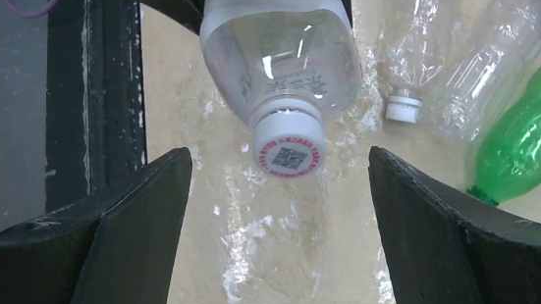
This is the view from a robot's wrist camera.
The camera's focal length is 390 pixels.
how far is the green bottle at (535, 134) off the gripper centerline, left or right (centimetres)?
Estimate: 21.6 cm to the right.
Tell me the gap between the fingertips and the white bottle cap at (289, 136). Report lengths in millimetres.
I estimate 9 mm.
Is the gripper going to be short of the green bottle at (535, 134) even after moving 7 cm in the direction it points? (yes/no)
yes
